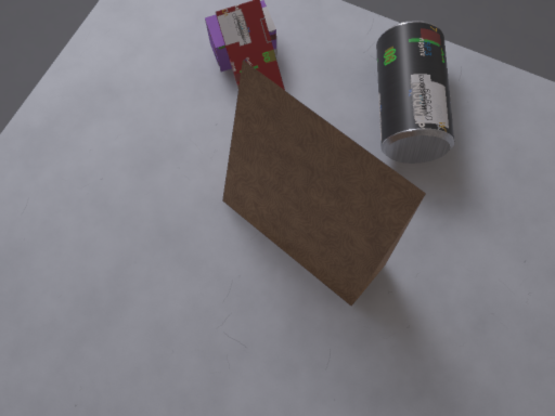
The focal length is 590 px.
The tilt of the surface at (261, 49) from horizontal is 38 deg.
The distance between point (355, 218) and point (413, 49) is 19.6 centimetres.
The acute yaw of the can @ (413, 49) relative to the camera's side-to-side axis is 89 deg.
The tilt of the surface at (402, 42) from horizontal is 25 deg.
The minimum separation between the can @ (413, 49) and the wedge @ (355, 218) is 7.8 centimetres.
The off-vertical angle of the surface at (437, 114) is 67 deg.
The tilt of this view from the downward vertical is 21 deg.
